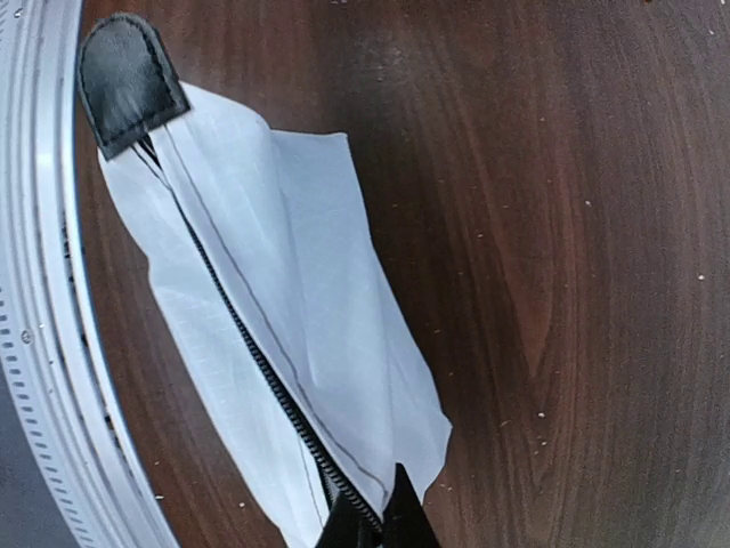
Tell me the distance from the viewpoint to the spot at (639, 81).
0.190 m
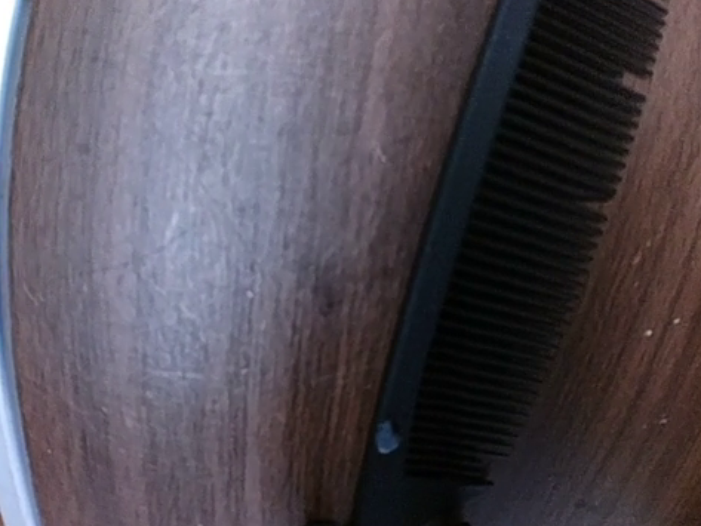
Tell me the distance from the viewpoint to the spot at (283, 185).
0.073 m
